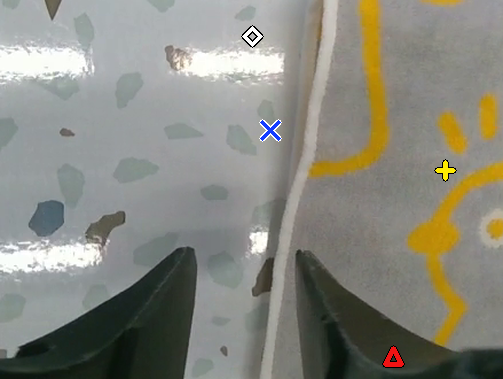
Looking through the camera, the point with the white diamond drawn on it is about 181 millimetres away.
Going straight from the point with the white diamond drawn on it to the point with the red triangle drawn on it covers 145 millimetres.
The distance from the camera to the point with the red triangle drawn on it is 67 millimetres.
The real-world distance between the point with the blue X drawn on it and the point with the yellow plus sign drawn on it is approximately 86 millimetres.
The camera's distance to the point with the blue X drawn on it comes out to 189 millimetres.
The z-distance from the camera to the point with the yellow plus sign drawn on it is 206 millimetres.
